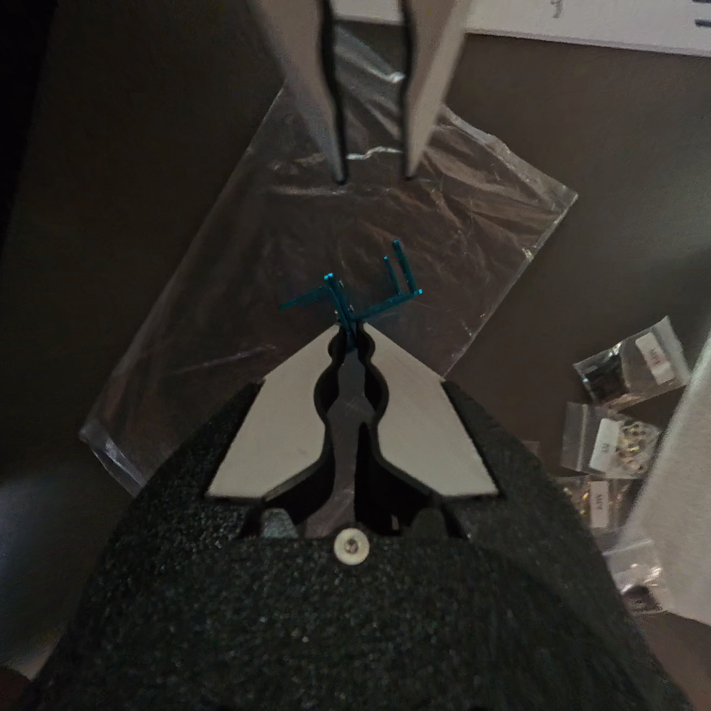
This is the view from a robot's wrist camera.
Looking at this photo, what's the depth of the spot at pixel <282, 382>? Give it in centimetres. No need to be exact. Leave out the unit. 10
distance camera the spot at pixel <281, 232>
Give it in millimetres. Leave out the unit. 182
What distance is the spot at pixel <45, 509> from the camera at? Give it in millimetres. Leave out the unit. 205
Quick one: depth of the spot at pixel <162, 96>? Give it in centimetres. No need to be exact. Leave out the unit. 18
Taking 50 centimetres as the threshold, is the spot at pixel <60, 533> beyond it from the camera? No
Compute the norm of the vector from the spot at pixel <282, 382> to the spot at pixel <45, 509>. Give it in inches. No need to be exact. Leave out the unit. 9
